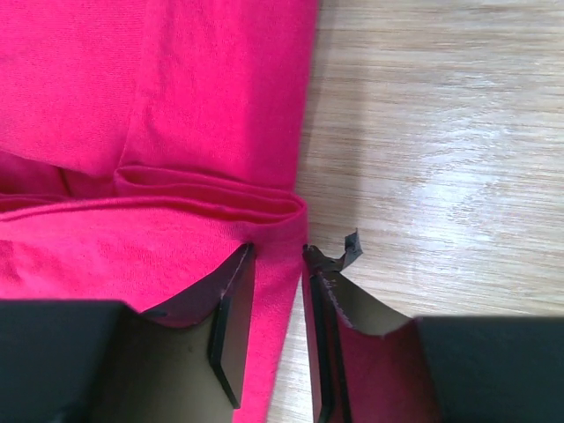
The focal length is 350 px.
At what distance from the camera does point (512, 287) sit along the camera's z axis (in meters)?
0.141

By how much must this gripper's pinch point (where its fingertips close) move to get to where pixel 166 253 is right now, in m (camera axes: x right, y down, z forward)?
(-0.050, 0.001, 0.007)

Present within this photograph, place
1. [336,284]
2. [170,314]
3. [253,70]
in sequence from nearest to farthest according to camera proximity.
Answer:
[170,314], [336,284], [253,70]

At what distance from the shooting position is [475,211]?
13.2cm

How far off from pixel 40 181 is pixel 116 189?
0.043 m

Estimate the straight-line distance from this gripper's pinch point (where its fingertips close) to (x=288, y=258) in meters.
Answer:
0.006

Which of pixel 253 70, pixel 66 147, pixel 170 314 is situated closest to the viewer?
pixel 170 314

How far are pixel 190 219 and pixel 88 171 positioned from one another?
5.2 centimetres

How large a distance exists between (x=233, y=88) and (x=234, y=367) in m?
0.092

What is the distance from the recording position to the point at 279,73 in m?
0.121

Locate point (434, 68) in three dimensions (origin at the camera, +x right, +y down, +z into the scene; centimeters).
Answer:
(5.1, -4.9, 11.7)

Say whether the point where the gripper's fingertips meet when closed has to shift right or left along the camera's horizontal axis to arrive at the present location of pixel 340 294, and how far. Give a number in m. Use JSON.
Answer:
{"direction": "right", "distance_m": 0.018}

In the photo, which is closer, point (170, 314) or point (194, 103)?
point (170, 314)

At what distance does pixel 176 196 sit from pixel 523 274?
0.145 meters

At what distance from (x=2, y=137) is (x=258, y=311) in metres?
0.135

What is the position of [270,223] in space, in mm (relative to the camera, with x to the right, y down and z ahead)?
(-5, 5, 136)

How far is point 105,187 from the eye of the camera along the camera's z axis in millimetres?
152

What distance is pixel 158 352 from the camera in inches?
1.80

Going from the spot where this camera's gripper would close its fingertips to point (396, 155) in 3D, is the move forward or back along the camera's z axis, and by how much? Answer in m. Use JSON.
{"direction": "back", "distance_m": 0.019}

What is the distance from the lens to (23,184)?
0.160 metres

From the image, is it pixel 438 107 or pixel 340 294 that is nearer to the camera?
pixel 340 294

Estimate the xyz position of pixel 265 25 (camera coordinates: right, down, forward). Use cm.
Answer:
(-0.6, -6.2, 11.4)

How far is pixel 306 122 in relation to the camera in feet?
0.437

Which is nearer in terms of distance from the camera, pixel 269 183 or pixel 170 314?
pixel 170 314

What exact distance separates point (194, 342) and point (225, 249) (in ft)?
0.323

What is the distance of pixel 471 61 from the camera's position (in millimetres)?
113

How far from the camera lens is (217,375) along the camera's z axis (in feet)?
0.230
